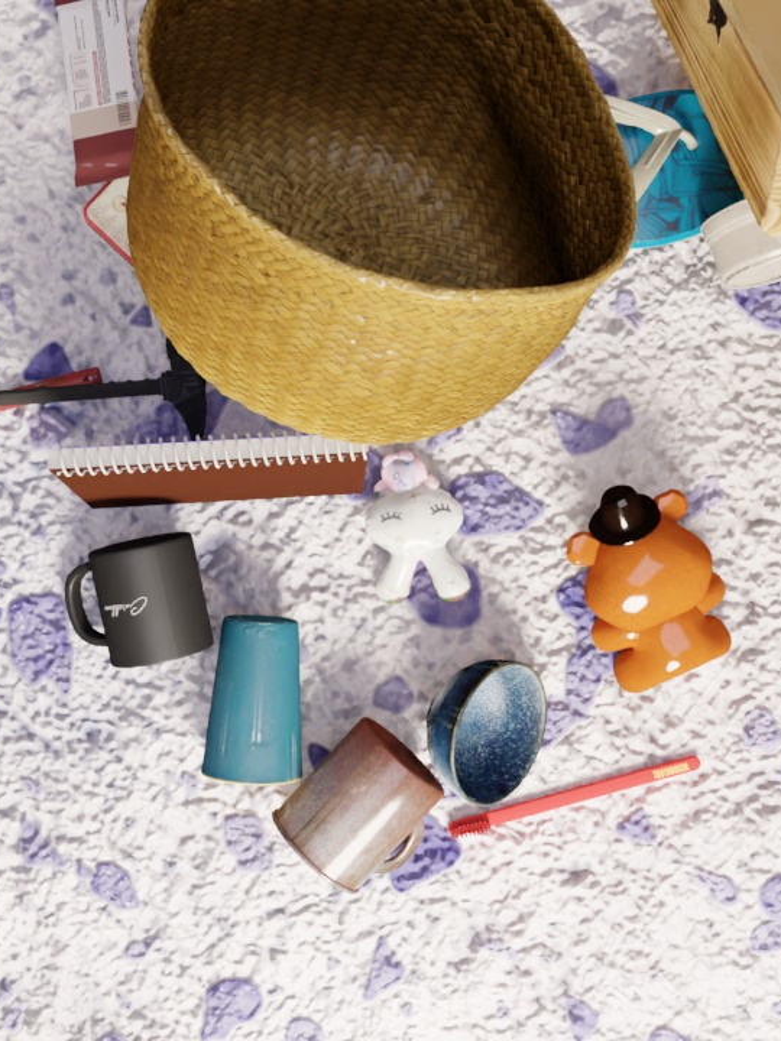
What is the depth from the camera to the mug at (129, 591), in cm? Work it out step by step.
Edges: (69, 618), (203, 589)
Actual size across the view ≈ 10.4 cm
Size in the image = √((203 − 69)² + (618 − 589)²) = 137 px
Focal length ≈ 1330 px
Distance = focal length × actual size ÷ size in the image = 1330 × 10.4 ÷ 137 = 101.0 cm
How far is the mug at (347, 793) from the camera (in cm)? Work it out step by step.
Edges: (414, 754), (309, 865)
Actual size across the view ≈ 11.9 cm
Size in the image = √((414 − 309)² + (865 − 754)²) = 153 px
Distance = focal length × actual size ÷ size in the image = 1330 × 11.9 ÷ 153 = 103.4 cm
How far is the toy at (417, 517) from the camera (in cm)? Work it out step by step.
Edges: (394, 452), (407, 596)
Actual size across the view ≈ 11.3 cm
Size in the image = √((407 − 394)² + (596 − 452)²) = 145 px
Distance = focal length × actual size ÷ size in the image = 1330 × 11.3 ÷ 145 = 103.6 cm
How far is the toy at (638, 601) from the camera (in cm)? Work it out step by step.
Edges: (605, 490), (687, 672)
Actual size across the view ≈ 15.3 cm
Size in the image = √((687 − 605)² + (672 − 490)²) = 200 px
Distance = focal length × actual size ÷ size in the image = 1330 × 15.3 ÷ 200 = 101.7 cm
